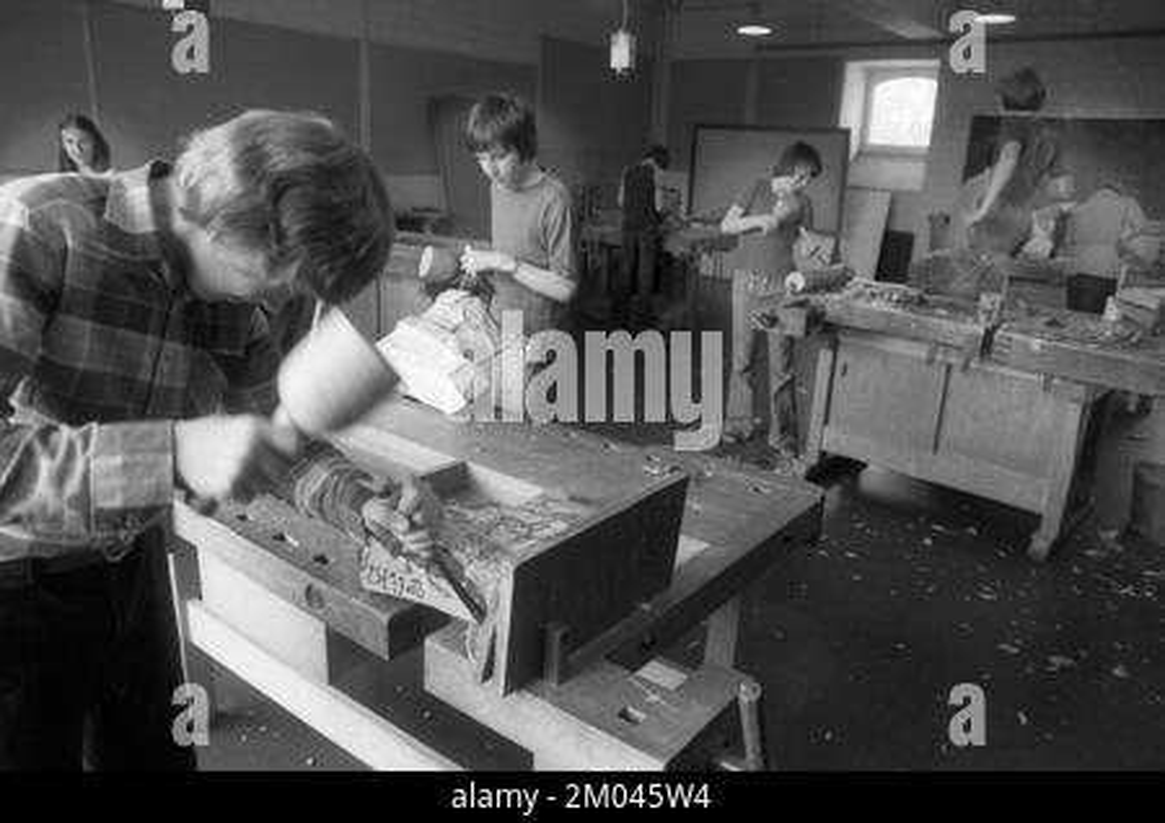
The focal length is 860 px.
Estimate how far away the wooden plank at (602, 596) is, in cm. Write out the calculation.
Edge pixels: (686, 476), (503, 692)
Real size ≈ 38.2 cm
Size in the image = √((686 - 503)² + (692 - 476)²) = 283 px
Depth = focal length × real size / size in the image = 860 × 38.2 / 283 = 116.1 cm
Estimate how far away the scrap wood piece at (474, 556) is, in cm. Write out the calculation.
Edge pixels: (362, 548), (572, 530)
Real size ≈ 30.3 cm
Size in the image = √((572 - 362)² + (548 - 530)²) = 211 px
Depth = focal length × real size / size in the image = 860 × 30.3 / 211 = 123.5 cm
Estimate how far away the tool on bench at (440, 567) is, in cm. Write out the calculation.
Edge pixels: (370, 530), (481, 622)
Real size ≈ 19.8 cm
Size in the image = √((481 - 370)² + (622 - 530)²) = 144 px
Depth = focal length × real size / size in the image = 860 × 19.8 / 144 = 118.2 cm
